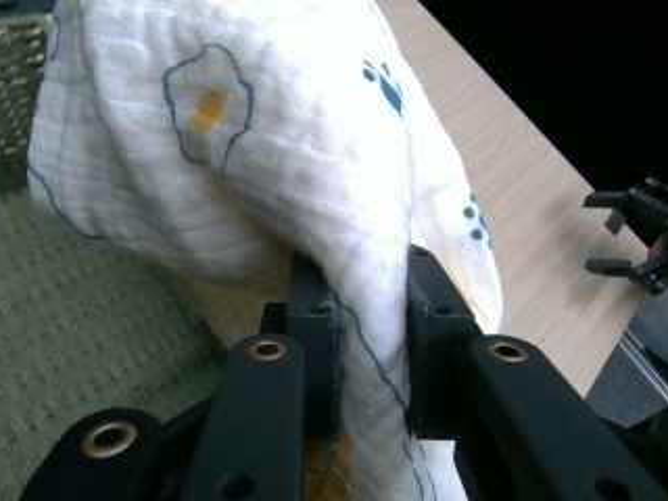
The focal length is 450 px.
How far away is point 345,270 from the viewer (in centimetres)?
8.4

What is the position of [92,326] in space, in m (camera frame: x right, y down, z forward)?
(-0.166, 0.052, 0.305)

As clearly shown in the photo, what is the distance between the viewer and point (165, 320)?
0.326 metres

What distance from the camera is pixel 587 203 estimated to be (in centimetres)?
53.7

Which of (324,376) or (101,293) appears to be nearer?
(324,376)

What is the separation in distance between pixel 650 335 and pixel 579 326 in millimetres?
1297

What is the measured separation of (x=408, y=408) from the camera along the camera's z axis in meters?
0.086

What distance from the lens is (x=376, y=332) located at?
0.275ft

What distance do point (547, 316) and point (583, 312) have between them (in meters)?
0.058

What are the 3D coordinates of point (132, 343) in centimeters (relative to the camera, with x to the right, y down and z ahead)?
(-14.0, 6.5, 31.0)

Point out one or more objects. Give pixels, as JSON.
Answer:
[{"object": "cloth", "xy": [295, 186]}]

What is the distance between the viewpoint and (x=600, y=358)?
49.5cm

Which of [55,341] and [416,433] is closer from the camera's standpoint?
[416,433]

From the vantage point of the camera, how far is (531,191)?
1.897 feet

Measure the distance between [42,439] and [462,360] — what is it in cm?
29.1

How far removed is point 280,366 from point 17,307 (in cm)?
30.2

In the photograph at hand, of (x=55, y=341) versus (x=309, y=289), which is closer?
(x=309, y=289)

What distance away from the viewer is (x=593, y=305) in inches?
20.82
